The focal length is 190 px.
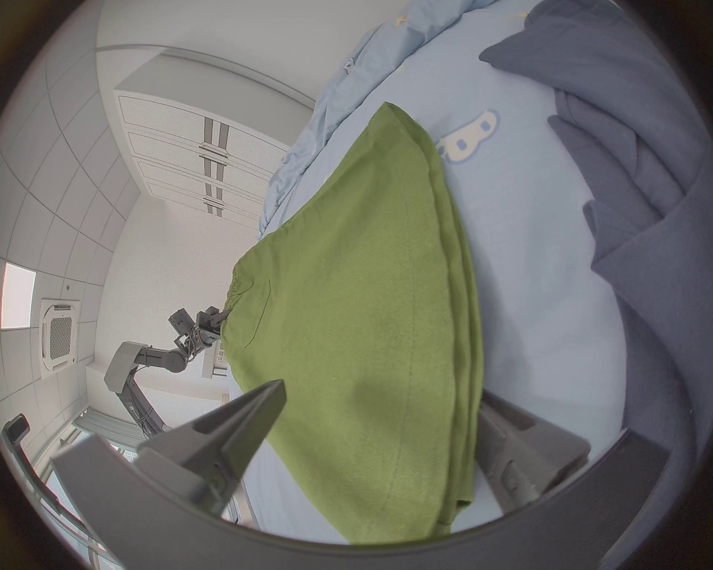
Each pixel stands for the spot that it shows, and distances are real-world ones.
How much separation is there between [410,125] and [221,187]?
204.4cm

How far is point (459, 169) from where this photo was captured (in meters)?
0.094

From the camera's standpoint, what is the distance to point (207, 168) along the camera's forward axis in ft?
3.944

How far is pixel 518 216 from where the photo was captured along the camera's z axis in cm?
6.5

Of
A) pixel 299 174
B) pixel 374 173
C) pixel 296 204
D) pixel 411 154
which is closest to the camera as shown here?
pixel 411 154

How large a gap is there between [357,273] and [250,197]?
1979mm

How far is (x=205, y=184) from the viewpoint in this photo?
1408 mm

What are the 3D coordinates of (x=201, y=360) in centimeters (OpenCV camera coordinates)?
(-261.0, 124.9, 258.5)

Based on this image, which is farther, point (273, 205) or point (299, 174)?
point (273, 205)

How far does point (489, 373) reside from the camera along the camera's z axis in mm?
62

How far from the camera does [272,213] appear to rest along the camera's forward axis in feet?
2.830

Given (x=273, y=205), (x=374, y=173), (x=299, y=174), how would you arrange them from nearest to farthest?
(x=374, y=173) < (x=299, y=174) < (x=273, y=205)

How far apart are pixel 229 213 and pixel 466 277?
100.09 inches

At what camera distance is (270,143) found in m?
1.003

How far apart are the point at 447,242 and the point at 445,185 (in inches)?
1.45

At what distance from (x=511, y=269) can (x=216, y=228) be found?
314.0 cm

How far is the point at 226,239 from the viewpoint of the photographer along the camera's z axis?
2.625 m

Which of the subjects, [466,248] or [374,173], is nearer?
[466,248]

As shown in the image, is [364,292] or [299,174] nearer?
[364,292]

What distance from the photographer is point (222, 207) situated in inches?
71.32

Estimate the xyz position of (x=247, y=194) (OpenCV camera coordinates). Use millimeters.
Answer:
(-1021, -864, 1568)

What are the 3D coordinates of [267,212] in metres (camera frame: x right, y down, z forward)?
(-0.451, -0.381, 0.903)

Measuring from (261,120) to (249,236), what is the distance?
71.77 inches
